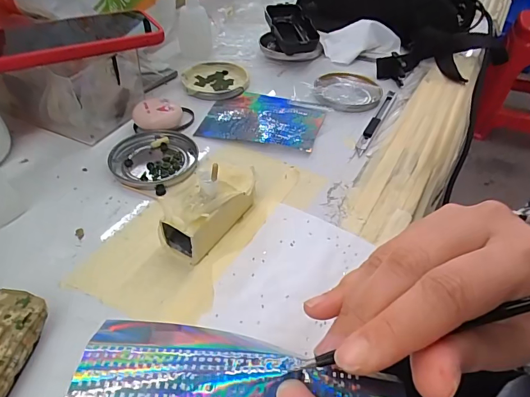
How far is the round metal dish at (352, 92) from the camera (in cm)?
46.7
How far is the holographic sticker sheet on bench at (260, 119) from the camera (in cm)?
42.5
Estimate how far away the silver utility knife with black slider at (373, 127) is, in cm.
42.7
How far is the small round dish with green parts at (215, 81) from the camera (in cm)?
48.1
